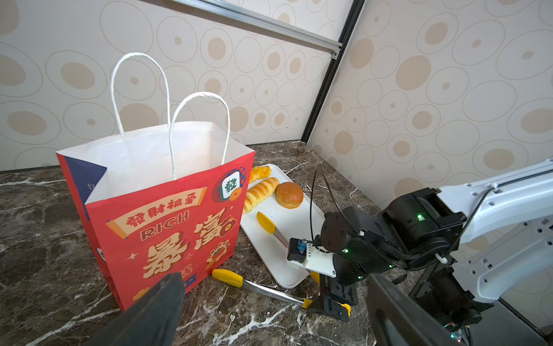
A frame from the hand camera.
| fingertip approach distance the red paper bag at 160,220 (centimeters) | 12.2 |
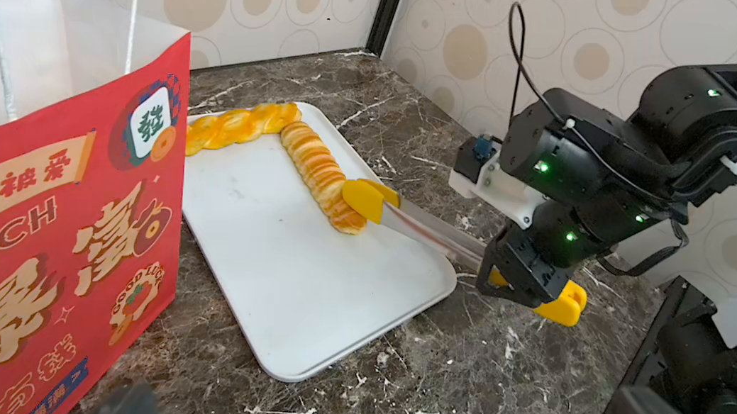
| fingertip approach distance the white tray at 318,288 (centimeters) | 33.7 |
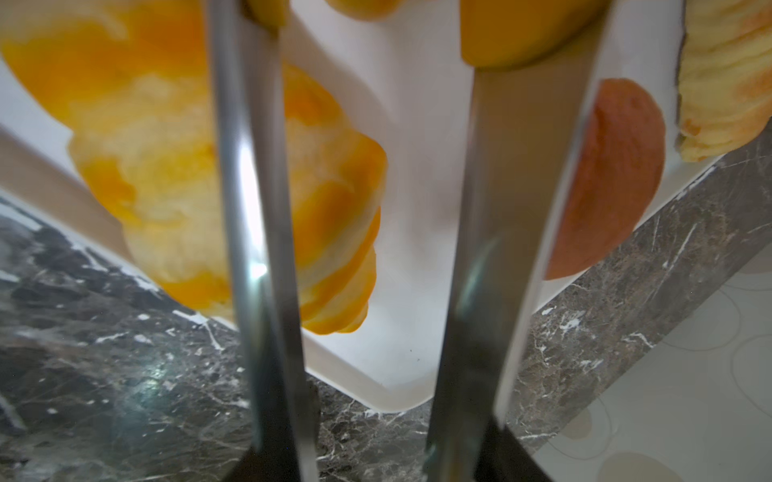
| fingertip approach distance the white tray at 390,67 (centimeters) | 5.9 |
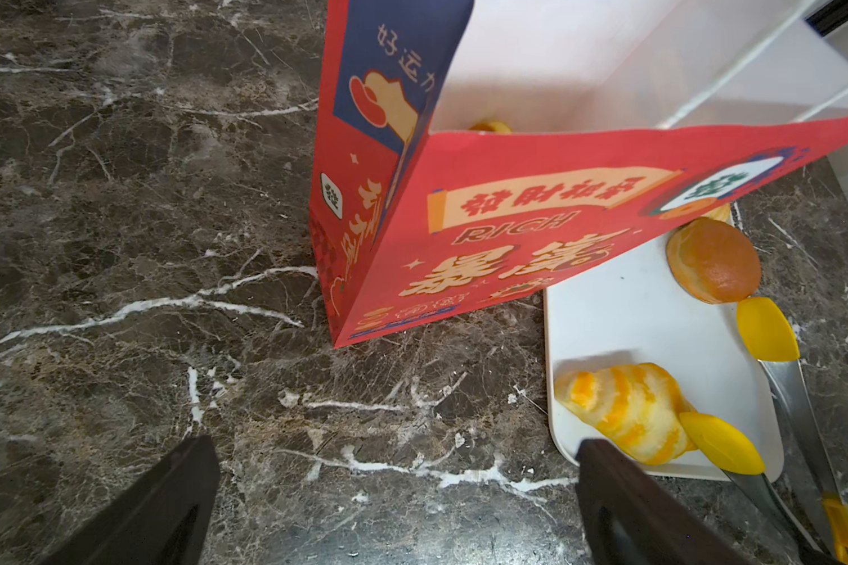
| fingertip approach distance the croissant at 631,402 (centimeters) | 17.6 |
